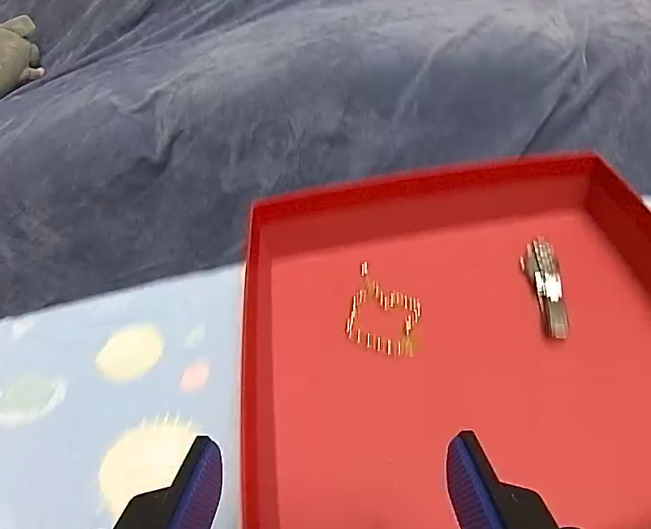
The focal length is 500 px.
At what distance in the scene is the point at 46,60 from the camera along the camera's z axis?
106.7 centimetres

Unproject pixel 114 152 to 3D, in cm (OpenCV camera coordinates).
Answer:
(-33.5, -18.5, 74.3)

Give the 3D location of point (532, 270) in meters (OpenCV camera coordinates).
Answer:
(0.129, 0.002, 0.296)

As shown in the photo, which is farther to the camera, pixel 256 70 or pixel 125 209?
pixel 125 209

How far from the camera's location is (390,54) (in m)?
0.721

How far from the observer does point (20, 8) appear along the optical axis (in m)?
1.070

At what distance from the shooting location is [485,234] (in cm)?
33.3

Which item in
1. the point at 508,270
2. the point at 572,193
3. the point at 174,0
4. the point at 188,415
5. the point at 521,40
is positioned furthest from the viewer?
the point at 174,0

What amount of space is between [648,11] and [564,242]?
0.845 meters

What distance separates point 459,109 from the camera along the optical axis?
734 mm

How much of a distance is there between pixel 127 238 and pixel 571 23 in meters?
0.868

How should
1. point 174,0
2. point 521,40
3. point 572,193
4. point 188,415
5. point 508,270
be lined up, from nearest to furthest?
point 188,415 < point 508,270 < point 572,193 < point 521,40 < point 174,0

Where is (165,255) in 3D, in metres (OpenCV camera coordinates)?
(-0.273, -0.020, 0.834)

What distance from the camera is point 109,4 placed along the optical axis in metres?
1.036

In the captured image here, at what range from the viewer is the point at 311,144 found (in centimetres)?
75.4

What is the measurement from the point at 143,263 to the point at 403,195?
63.6 centimetres

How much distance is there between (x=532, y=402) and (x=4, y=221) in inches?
34.67

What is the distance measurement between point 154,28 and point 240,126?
490 millimetres

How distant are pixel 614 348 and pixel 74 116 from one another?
32.51 inches

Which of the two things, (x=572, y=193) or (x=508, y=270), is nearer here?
(x=508, y=270)

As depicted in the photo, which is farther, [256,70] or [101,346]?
[256,70]

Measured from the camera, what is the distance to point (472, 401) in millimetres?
240

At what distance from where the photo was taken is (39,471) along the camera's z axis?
0.242m
